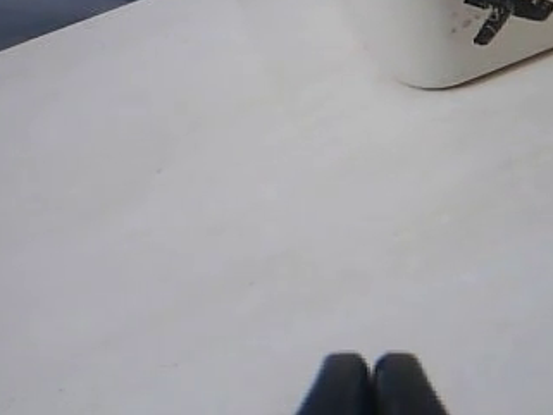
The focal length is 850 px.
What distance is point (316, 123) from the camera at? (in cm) 55.5 cm
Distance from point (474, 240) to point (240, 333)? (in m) 0.137 m
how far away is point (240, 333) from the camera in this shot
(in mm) 465 mm
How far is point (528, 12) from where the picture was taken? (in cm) 49.3 cm
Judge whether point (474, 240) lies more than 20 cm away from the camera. Yes
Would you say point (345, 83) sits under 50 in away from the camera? Yes
